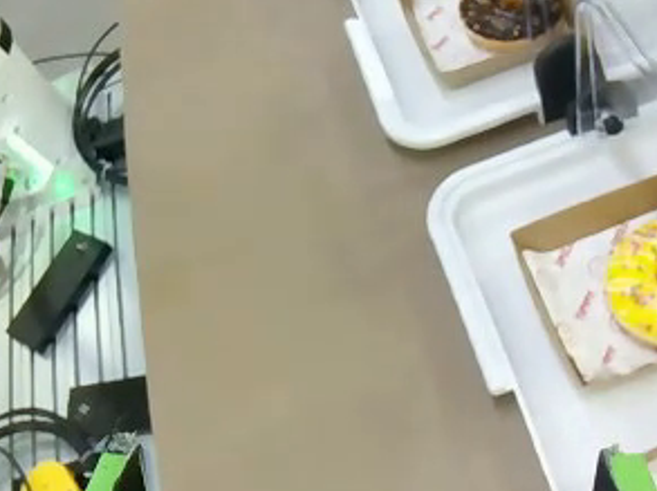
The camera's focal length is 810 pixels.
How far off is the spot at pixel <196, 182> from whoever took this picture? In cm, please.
Around 72.9 centimetres.
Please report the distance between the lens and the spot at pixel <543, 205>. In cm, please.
Around 60.0 centimetres.
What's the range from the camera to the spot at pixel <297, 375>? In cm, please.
Around 59.4 centimetres.
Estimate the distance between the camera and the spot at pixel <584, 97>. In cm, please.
Around 55.3 centimetres.
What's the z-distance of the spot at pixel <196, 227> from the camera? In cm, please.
Around 70.1 centimetres.
